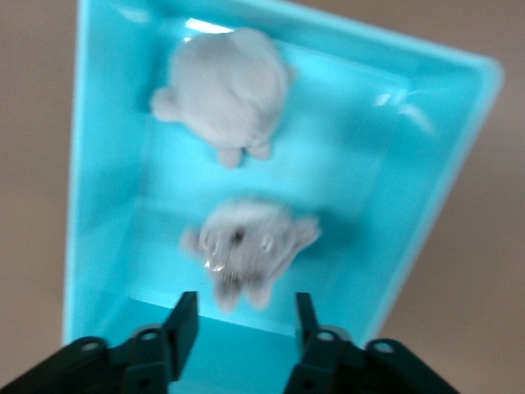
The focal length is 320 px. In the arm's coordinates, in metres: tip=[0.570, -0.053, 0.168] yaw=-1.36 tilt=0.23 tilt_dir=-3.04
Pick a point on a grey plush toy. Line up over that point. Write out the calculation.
Grey plush toy: pixel (248, 241)
Spot straight below the gripper: (256, 227)
Gap right in the picture ≈ -0.006 m
Gap up in the picture ≈ -0.011 m
Picture right, in the arm's axes = (cos(yaw), sin(yaw)) = (cos(-1.36), sin(-1.36)) = (0.209, -0.978)
Picture up, in the arm's axes = (-sin(yaw), cos(yaw)) = (0.978, 0.209)
Move = gap right × picture right + gap up × picture up = -0.006 × (0.209, -0.978) + (-0.011) × (0.978, 0.209) = (-0.012, 0.004) m
Target = tip + move = (0.570, -0.053) + (-0.012, 0.004) = (0.558, -0.049) m
Distance to move = √((-0.012)² + 0.004²) = 0.013 m
Lined up before the move (within 0.02 m)? 0.013 < 0.02, so yes
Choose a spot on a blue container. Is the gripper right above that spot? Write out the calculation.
Blue container: pixel (387, 107)
Spot straight below the gripper: (256, 227)
Gap right in the picture ≈ 0.120 m
Gap up in the picture ≈ 0.100 m
Picture right, in the arm's axes = (cos(yaw), sin(yaw)) = (cos(-1.36), sin(-1.36)) = (0.209, -0.978)
Picture up, in the arm's axes = (-sin(yaw), cos(yaw)) = (0.978, 0.209)
Move = gap right × picture right + gap up × picture up = 0.120 × (0.209, -0.978) + 0.100 × (0.978, 0.209) = (0.123, -0.096) m
Target = tip + move = (0.570, -0.053) + (0.123, -0.096) = (0.693, -0.149) m
Distance to move = √(0.123² + (-0.096)²) = 0.156 m
Lined up (within 0.02 m)? 0.156 ≥ 0.02, so no
